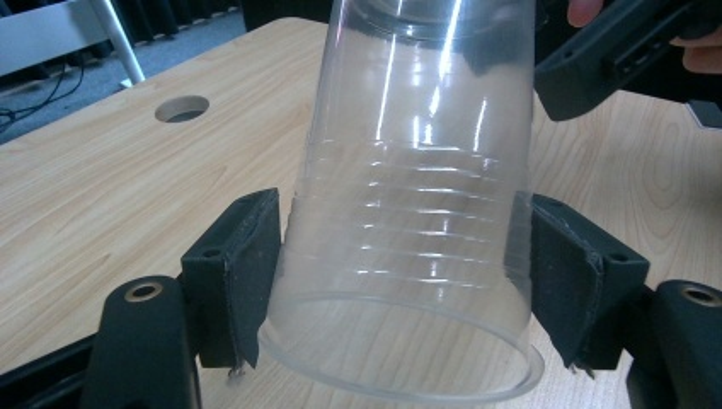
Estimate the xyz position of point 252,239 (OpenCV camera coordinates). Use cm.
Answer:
(-2.4, 0.8, 8.1)

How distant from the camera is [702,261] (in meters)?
0.215

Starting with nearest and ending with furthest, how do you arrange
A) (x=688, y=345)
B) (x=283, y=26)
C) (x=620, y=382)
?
(x=688, y=345) < (x=620, y=382) < (x=283, y=26)

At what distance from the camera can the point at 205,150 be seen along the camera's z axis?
0.991 ft

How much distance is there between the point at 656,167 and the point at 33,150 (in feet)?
1.636

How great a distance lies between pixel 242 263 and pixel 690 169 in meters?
0.337

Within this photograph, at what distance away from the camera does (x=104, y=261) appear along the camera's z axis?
0.732 ft

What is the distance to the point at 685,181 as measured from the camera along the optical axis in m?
0.265

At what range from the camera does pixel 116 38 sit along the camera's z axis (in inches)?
55.44

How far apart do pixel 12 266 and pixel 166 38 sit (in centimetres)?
226.8

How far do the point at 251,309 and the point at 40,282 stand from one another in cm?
21.3

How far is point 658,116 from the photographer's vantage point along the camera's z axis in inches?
12.84

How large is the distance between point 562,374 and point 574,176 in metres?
0.155

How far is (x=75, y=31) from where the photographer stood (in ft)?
4.407

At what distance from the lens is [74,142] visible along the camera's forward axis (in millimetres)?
315

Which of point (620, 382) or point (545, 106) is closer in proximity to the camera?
point (545, 106)

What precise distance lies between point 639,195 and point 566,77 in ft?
0.634

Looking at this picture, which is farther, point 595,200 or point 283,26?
point 283,26

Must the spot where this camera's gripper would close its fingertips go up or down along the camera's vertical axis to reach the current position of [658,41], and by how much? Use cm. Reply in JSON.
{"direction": "up", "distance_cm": 5.8}

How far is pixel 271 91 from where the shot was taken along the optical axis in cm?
37.1

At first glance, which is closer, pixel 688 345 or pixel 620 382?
pixel 688 345

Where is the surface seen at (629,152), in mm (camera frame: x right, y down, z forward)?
(212, -41, 290)

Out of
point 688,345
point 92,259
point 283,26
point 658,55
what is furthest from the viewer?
point 283,26

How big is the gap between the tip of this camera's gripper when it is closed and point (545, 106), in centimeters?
6.9

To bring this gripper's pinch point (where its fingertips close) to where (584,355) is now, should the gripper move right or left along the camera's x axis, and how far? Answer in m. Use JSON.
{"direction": "right", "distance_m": 0.036}

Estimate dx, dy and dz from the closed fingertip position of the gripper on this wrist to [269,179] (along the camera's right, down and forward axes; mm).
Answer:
(-77, -26, 162)

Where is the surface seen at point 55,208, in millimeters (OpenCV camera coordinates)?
(-215, 3, 258)
